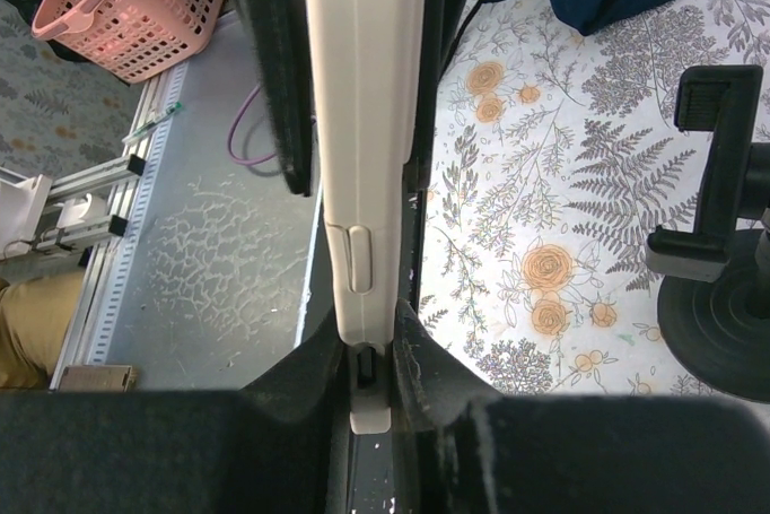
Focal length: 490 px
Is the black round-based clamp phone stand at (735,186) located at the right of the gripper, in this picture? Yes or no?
yes
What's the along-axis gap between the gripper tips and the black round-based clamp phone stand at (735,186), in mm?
38 mm
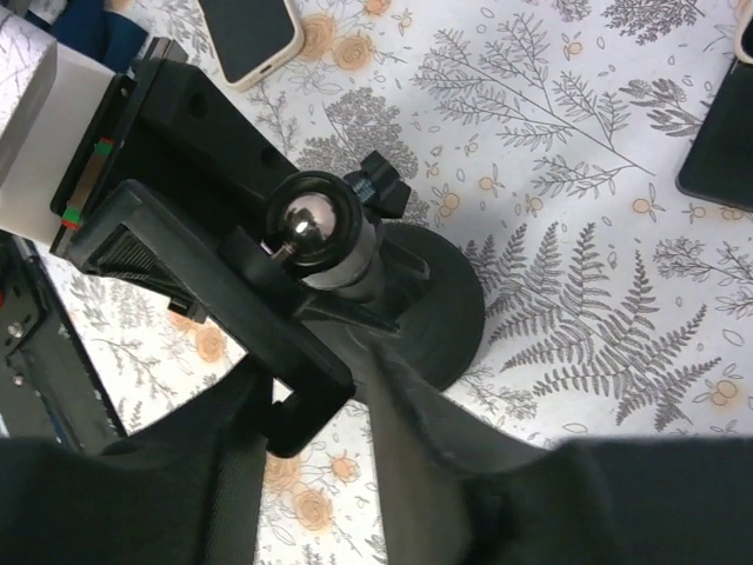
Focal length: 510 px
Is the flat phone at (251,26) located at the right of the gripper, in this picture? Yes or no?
no
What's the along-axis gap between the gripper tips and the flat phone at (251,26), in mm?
347 mm
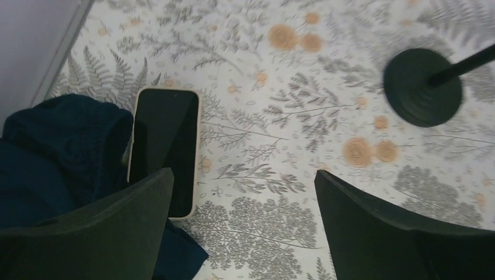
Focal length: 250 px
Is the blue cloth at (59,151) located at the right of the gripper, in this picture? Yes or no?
no
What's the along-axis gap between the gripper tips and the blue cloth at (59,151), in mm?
58 mm
